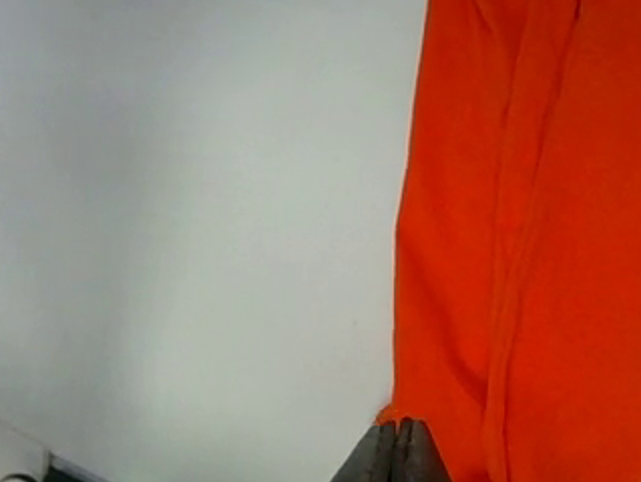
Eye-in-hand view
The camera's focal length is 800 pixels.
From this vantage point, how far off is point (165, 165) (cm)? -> 61.8
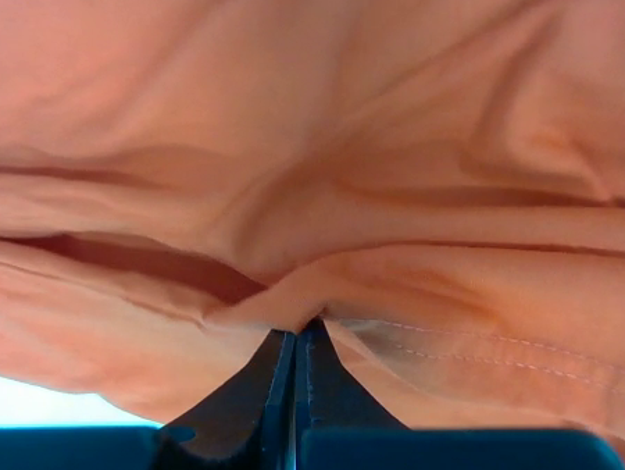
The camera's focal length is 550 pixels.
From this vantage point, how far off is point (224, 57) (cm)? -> 17.1
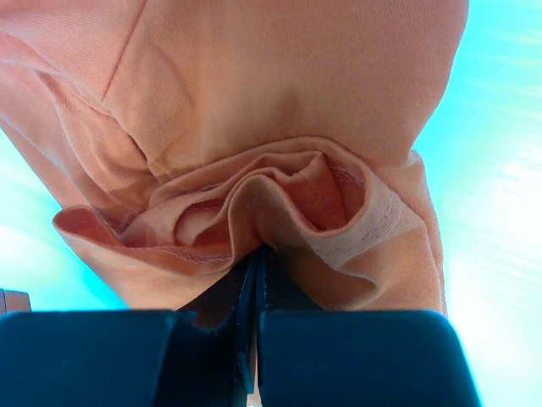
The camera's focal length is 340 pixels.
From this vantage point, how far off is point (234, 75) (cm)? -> 10.9
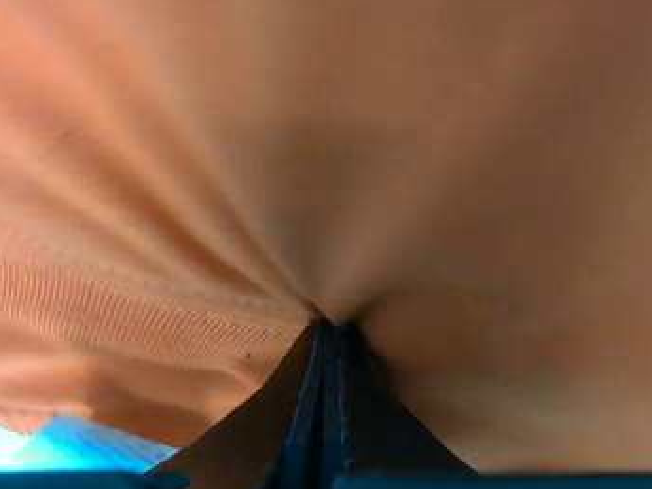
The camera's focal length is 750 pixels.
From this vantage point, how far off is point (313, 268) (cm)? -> 13.6
